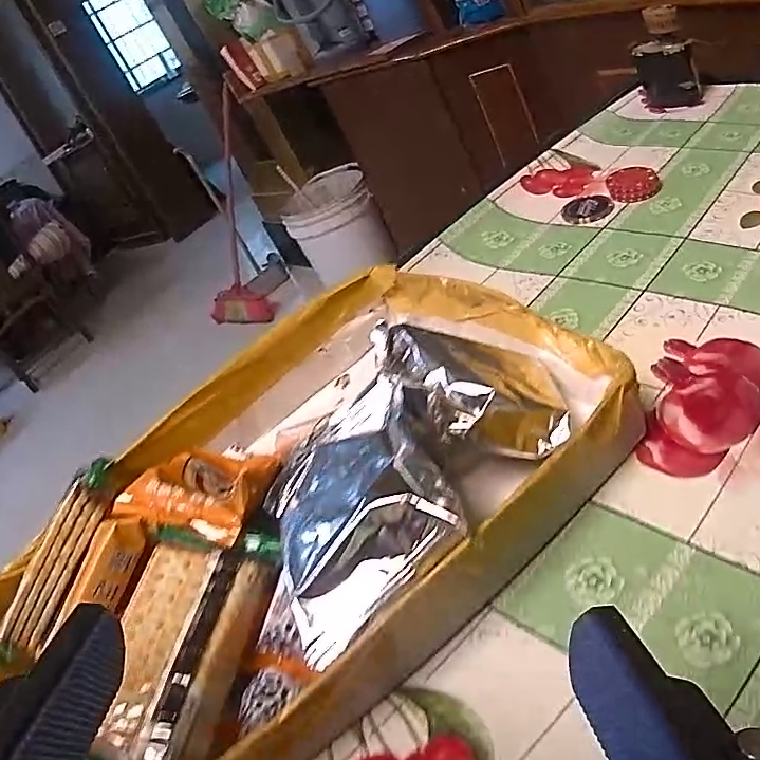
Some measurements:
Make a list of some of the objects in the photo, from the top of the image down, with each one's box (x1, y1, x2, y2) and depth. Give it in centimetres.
small dark glass bottle: [631, 4, 703, 110]; 46.2 cm
red broom: [211, 80, 276, 323]; 234.6 cm
white bucket: [281, 165, 396, 285]; 188.8 cm
silver foil bag: [372, 323, 570, 461]; 23.8 cm
silver foil bag: [278, 375, 467, 670]; 21.2 cm
orange snack packet: [110, 450, 280, 548]; 28.4 cm
orange snack packet: [56, 519, 149, 620]; 26.3 cm

